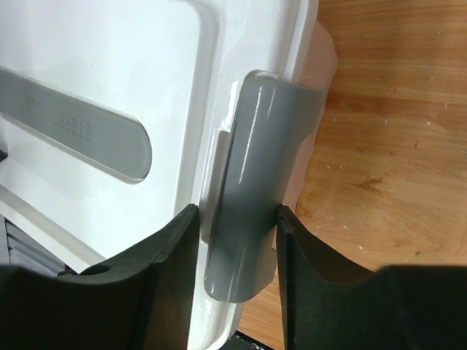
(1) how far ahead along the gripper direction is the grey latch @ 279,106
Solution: approximately 13mm
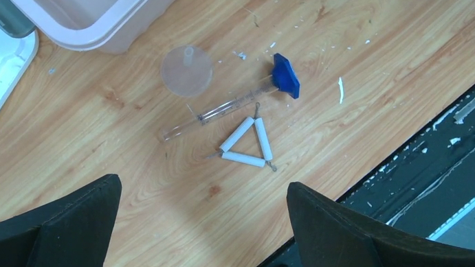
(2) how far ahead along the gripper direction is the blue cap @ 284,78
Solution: approximately 196mm
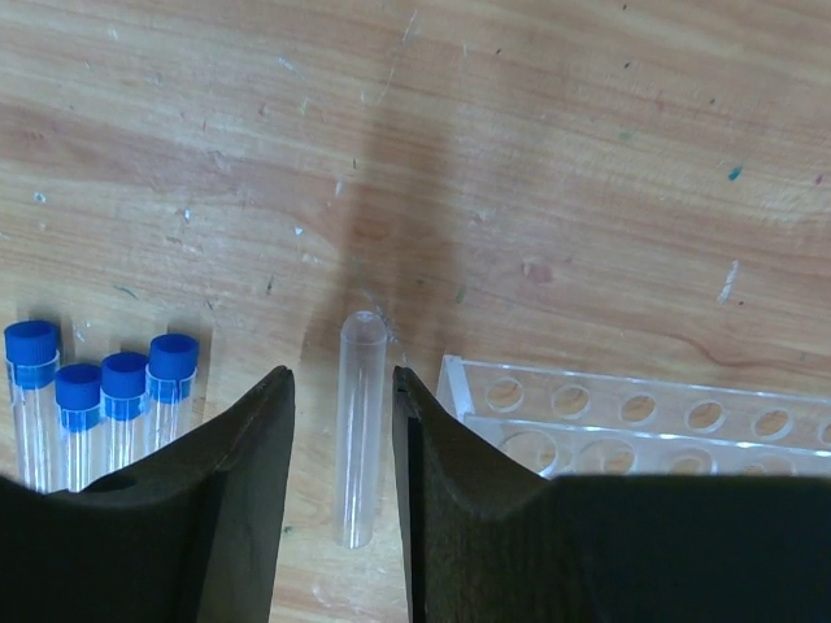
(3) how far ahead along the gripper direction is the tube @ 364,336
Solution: approximately 14mm
